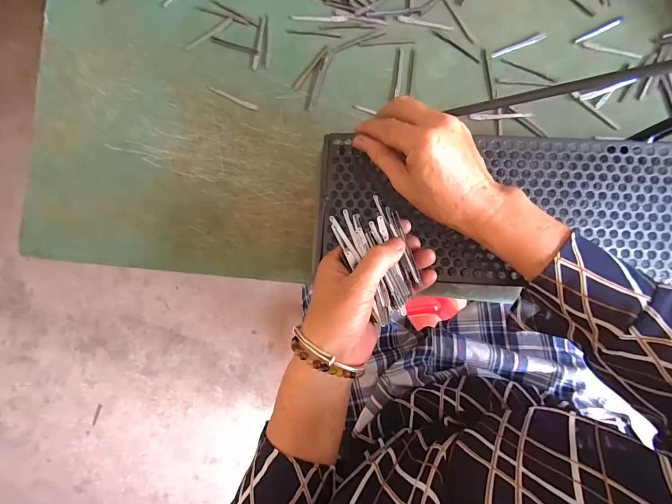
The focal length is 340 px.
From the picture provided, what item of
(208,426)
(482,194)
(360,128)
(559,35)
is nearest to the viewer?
(482,194)

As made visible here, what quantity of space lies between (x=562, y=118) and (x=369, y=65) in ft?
0.784

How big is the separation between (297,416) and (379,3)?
45.7 cm

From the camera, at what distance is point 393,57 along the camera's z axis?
0.409 metres

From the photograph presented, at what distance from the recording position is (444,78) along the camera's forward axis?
40.5cm

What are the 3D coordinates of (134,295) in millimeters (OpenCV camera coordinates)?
(-621, 135, 1054)

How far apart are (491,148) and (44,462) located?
1512mm

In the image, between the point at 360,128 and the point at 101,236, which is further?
the point at 101,236

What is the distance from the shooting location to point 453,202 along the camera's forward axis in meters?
0.261

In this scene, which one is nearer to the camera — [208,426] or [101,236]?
[101,236]

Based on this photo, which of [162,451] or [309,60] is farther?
[162,451]

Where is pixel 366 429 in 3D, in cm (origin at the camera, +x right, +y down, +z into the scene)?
(3.5, 20.3, 38.9)

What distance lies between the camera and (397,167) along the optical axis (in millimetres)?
282

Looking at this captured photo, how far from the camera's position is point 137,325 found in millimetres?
1064

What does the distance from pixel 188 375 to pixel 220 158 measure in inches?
33.24

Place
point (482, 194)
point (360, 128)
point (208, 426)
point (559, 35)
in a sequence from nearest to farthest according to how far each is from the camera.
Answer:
point (482, 194)
point (360, 128)
point (559, 35)
point (208, 426)

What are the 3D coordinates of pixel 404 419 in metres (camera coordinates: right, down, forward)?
(0.074, 0.181, 0.368)

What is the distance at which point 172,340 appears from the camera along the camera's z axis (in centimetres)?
103.8

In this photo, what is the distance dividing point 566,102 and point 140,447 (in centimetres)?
131.3

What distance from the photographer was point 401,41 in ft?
1.343

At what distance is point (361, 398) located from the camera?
41.7 centimetres

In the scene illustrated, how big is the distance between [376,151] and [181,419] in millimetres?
1049

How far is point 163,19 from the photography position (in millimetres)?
428
